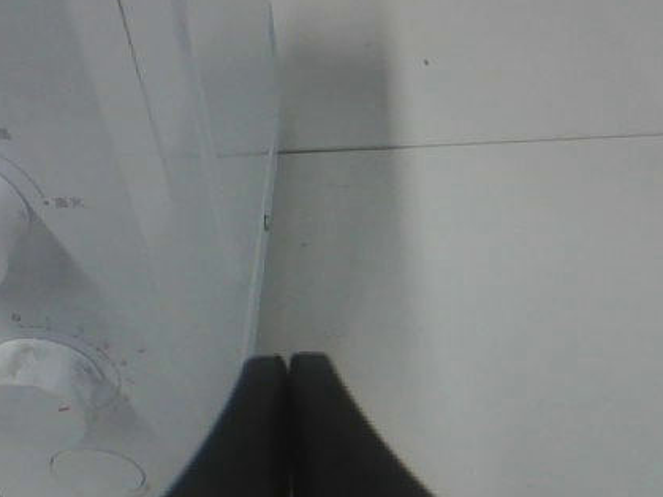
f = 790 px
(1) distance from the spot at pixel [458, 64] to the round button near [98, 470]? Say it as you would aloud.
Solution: Thirty-nine centimetres
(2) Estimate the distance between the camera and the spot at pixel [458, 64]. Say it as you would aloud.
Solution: Fifty-seven centimetres
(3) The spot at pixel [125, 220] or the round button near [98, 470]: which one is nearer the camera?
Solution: The spot at pixel [125, 220]
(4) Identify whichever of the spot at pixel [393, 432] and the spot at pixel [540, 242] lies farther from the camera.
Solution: The spot at pixel [540, 242]
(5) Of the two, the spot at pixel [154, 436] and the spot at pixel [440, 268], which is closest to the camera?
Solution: The spot at pixel [154, 436]
